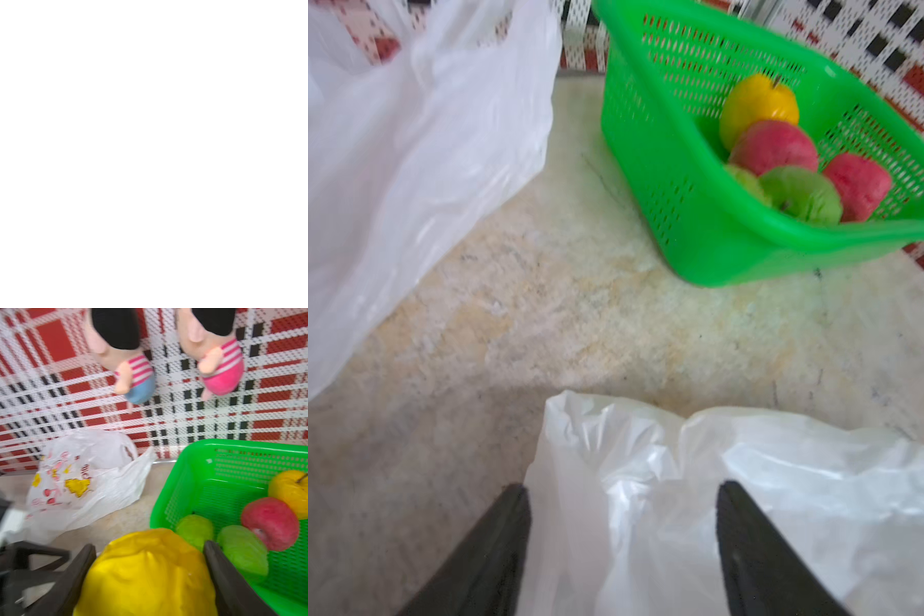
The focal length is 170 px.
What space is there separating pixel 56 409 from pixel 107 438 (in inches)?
7.54

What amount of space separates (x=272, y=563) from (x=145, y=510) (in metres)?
0.260

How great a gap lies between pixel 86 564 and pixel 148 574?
0.029 m

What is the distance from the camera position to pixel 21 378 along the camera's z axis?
0.452 metres

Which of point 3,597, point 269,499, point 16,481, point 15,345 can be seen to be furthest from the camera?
point 16,481

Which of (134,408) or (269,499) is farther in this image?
(134,408)

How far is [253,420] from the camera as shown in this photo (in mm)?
457

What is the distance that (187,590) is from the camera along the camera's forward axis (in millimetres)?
70

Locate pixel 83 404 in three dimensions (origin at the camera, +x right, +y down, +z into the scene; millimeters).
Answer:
(-205, -156, 490)

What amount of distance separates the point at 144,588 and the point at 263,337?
17.39 inches

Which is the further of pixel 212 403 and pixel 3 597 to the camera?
pixel 212 403

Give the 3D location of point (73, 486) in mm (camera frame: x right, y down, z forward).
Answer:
(-226, 63, 471)

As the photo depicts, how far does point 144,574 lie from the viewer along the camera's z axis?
0.071 metres

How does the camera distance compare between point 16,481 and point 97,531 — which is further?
point 16,481

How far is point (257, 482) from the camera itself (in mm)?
394

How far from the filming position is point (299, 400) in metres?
0.406

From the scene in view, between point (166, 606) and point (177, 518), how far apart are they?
0.295 meters

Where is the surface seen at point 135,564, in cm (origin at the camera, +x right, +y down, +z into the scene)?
(-0.8, 4.1, 7.4)

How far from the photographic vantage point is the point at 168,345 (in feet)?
1.213

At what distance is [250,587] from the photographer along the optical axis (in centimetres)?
6.3

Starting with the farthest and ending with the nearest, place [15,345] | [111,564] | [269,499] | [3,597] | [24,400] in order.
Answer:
[24,400]
[15,345]
[269,499]
[3,597]
[111,564]

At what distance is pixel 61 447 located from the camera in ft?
1.664
